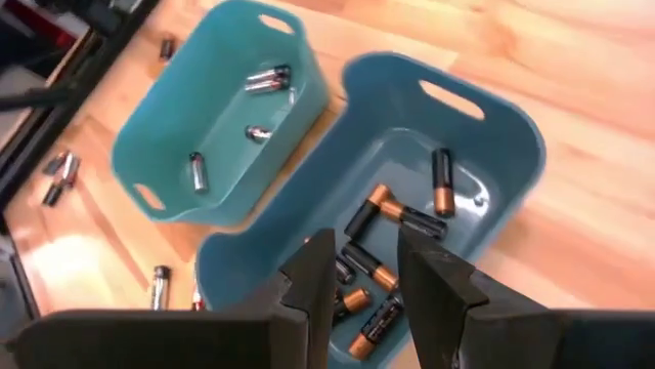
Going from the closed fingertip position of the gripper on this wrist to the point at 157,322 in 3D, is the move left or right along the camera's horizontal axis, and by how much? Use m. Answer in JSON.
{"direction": "left", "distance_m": 0.029}

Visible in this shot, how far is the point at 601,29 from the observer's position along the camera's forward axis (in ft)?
0.798

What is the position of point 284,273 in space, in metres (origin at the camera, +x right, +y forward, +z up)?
(-0.010, 0.075, -0.019)

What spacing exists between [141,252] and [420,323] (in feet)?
1.237

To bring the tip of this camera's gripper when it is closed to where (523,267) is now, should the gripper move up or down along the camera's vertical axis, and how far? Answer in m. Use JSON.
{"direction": "down", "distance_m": 0.033}

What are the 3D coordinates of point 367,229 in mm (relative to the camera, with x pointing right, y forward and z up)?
(31, 265, -33)

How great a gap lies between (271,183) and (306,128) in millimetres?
62

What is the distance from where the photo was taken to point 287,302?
6.2cm

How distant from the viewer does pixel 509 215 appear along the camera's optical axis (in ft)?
0.533

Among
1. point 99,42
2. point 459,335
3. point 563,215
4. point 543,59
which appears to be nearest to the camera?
point 459,335

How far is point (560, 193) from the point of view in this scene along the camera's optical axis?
22.0cm

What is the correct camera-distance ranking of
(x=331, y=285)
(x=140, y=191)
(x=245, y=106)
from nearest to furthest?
(x=331, y=285) → (x=140, y=191) → (x=245, y=106)

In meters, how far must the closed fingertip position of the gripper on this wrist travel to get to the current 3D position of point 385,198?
0.154

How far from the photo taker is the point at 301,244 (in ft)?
0.929

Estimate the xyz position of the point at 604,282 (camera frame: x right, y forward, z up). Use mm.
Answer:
(163, 196, -56)

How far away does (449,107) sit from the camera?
0.217m

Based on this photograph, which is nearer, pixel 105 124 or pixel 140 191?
pixel 140 191

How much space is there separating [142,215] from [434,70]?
0.361 metres

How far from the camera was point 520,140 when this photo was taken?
0.181 m

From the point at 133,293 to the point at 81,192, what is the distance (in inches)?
8.25

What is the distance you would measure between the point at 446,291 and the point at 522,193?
0.385 ft

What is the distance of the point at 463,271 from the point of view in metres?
0.074

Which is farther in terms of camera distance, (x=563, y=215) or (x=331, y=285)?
(x=563, y=215)

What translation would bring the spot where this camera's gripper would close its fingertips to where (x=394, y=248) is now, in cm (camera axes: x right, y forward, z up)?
(3.8, 14.2, -2.7)

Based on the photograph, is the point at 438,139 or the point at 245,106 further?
the point at 245,106

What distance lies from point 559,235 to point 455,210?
65 mm

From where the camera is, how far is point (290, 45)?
0.332 m
